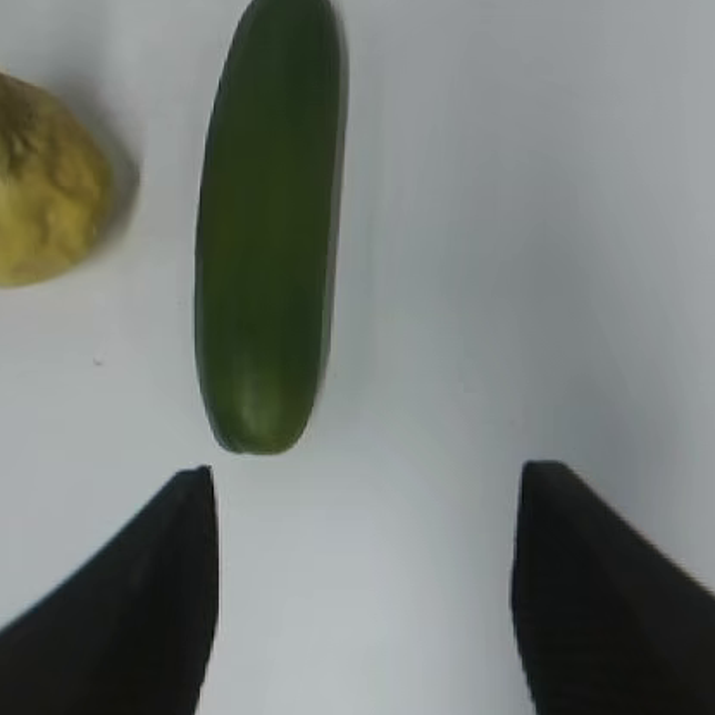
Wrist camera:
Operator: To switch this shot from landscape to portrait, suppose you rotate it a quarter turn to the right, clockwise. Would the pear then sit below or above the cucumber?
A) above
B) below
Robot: A
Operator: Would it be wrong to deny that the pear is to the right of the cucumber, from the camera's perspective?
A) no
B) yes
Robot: A
